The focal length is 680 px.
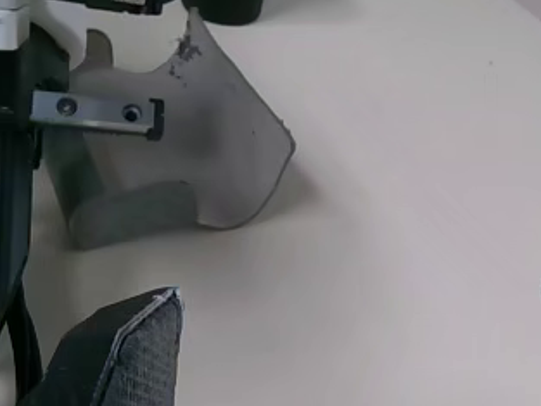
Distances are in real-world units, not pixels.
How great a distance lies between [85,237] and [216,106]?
0.376 feet

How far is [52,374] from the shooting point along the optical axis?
71mm

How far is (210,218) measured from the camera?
1.077ft

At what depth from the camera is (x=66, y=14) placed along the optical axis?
0.781 feet

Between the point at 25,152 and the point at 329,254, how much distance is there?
15.4 centimetres

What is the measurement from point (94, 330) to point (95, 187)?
0.739 ft

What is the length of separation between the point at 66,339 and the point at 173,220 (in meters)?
0.242

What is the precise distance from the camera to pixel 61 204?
31.0 cm

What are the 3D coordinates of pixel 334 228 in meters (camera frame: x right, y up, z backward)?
(0.033, -0.013, -0.344)

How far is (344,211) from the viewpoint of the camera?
1.172 feet

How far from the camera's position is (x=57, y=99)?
8.85 inches

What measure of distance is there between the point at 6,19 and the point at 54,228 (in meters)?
0.137

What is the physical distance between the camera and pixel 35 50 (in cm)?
22.9

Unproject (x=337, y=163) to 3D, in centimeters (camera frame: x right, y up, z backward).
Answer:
(3.9, 2.2, -38.9)

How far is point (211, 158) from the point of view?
1.175ft

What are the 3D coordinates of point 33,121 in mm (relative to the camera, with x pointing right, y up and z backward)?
(-74, 25, -223)

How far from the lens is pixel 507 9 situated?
2.175ft
